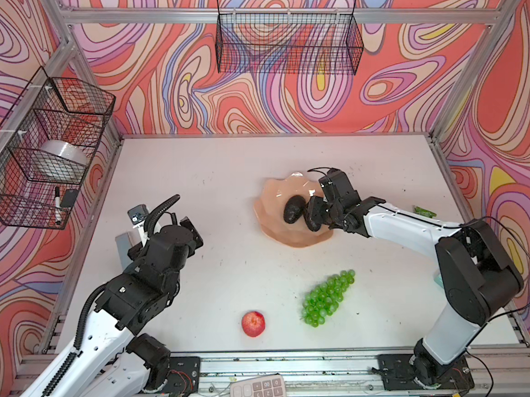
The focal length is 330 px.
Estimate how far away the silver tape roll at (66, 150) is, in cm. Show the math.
Real span: about 10.7 cm
Edges: (43, 142), (90, 159)
Span in pixels = sqrt((90 - 43)^2 + (159 - 142)^2) = 50 px
Distance = focal length * real span / span in pixels = 330 * 10.7 / 50 = 70.6 cm
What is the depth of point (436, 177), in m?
1.133
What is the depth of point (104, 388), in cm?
56.3
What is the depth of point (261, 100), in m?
1.168
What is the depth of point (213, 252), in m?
0.942
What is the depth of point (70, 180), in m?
0.763
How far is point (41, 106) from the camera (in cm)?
79.8
